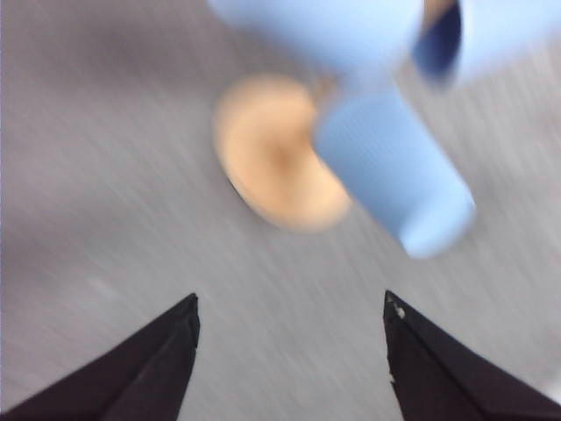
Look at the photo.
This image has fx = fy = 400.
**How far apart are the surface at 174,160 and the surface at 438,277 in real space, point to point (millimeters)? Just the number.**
324

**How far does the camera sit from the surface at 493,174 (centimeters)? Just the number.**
56.5

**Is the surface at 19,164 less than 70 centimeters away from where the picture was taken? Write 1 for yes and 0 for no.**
1

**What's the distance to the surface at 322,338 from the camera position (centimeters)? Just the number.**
39.0

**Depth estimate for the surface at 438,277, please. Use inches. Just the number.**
18.5

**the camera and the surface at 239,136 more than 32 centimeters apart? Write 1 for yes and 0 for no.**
1

